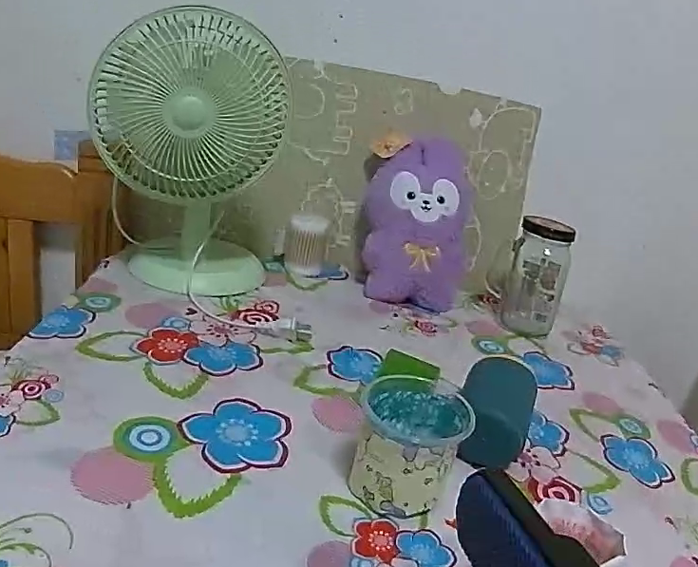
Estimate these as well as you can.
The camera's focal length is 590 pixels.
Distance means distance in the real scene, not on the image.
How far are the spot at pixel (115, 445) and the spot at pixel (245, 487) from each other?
The direct distance between the spot at pixel (115, 445) and the spot at pixel (245, 487) works out to 0.099 m.
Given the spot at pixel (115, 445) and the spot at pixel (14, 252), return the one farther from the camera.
Depth comparison of the spot at pixel (115, 445) and the spot at pixel (14, 252): the farther is the spot at pixel (14, 252).
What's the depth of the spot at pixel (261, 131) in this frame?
The depth of the spot at pixel (261, 131) is 0.599 m.
